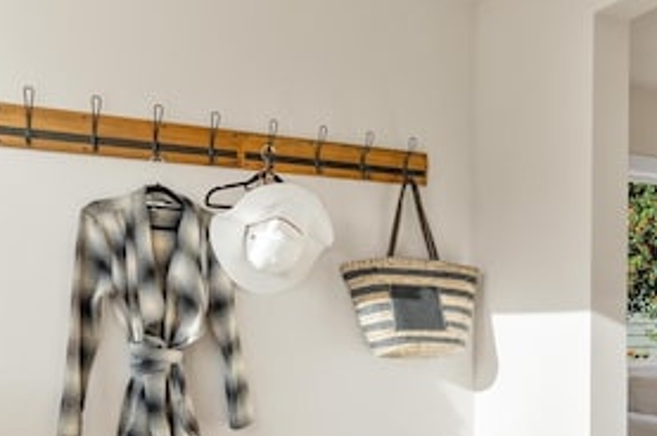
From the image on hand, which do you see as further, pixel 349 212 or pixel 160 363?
pixel 349 212

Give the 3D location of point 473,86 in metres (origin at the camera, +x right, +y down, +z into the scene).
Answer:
(0.60, -0.53, 3.24)

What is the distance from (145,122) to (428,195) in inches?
43.1

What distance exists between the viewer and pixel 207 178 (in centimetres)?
273

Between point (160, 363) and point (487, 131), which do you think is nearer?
point (160, 363)

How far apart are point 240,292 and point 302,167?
51cm

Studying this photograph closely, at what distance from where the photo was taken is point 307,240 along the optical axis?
2.51m

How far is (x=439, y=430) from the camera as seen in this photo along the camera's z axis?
3.00m

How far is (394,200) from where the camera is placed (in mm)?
3026

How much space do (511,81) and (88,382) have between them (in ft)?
6.12

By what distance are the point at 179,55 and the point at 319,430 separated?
1390 millimetres

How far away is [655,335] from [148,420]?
3656 mm

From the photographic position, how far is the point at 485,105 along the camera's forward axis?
315 centimetres

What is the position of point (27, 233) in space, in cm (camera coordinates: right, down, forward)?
(-90, 6, 246)

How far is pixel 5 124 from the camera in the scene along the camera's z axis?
246 cm

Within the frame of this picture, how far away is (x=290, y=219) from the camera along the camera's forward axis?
247cm

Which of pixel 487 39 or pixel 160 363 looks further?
pixel 487 39

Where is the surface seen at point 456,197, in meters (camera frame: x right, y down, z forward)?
(0.53, -0.08, 3.14)

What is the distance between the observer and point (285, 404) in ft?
8.99

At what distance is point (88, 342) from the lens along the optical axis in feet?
8.01

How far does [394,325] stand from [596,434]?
0.79 meters
